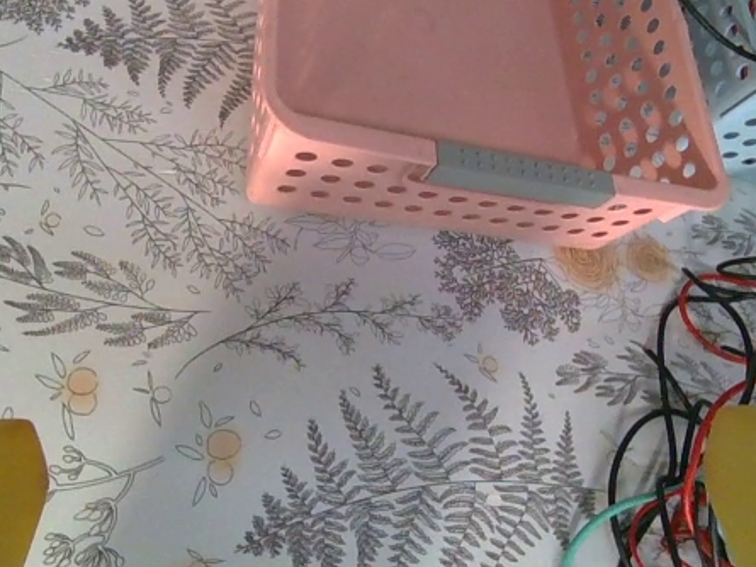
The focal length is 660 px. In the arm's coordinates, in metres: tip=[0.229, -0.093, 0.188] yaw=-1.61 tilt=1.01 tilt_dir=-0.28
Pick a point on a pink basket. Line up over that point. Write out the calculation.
Pink basket: at (474, 67)
Going straight down, the gripper lands at: (202, 525)
Gap right in the image ≈ 0.128 m
Gap up in the image ≈ 0.241 m
Image right, in the arm's axes = (cos(yaw), sin(yaw)) = (cos(-1.61), sin(-1.61)) = (-0.039, -0.999)
Image up, in the arm's axes = (-sin(yaw), cos(yaw)) = (0.999, -0.039)
Move = gap right × image right + gap up × image up = 0.128 × (-0.039, -0.999) + 0.241 × (0.999, -0.039) = (0.236, -0.137) m
New position = tip + move = (0.229, -0.093) + (0.236, -0.137) = (0.465, -0.230) m
Length of the move = √(0.236² + (-0.137)²) = 0.273 m
Lined up before the move (within 0.02 m)? 0.273 ≥ 0.02, so no
